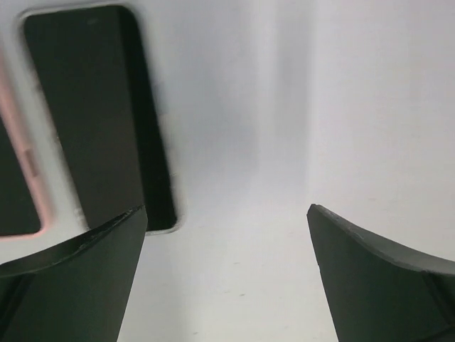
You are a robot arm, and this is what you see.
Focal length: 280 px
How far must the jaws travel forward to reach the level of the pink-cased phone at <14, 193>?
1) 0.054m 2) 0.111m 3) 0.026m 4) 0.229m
3
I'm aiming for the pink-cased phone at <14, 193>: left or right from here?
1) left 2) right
1
